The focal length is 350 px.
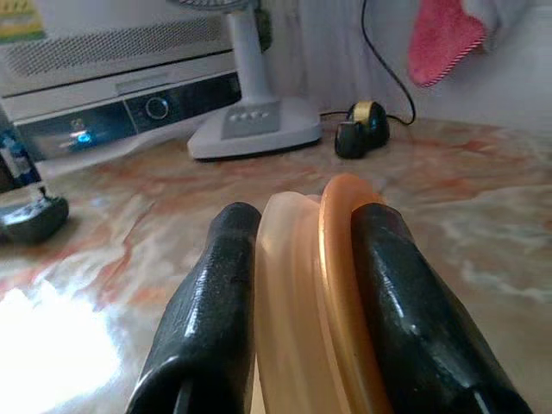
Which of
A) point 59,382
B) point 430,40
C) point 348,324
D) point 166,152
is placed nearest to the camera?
point 348,324

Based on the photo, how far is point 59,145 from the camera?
74.6cm

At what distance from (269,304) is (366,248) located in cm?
2.4

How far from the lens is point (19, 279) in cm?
36.1

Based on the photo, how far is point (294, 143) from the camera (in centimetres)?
57.5

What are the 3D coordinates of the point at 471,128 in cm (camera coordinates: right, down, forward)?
(30.3, -12.4, 54.6)

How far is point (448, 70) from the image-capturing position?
23.33 inches

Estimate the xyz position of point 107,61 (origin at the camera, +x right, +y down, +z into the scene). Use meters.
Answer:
(-0.374, -0.318, 0.752)

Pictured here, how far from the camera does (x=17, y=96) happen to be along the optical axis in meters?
0.69

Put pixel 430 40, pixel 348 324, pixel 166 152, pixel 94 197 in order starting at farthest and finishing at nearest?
pixel 166 152 > pixel 430 40 > pixel 94 197 > pixel 348 324

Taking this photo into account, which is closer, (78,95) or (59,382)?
(59,382)

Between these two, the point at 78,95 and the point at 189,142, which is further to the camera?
the point at 78,95

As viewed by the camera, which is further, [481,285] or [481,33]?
[481,33]

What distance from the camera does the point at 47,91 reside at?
2.348ft

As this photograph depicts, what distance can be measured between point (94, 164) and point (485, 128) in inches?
28.91

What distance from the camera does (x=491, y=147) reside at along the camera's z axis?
468mm

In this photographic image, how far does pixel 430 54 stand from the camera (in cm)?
60.5

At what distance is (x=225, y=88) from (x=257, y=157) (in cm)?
39.5

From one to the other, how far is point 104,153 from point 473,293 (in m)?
0.74

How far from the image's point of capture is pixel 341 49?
0.72 meters

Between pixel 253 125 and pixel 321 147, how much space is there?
0.393ft

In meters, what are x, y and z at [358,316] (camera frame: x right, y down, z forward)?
(0.015, 0.021, 0.067)

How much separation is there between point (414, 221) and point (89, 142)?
715 mm
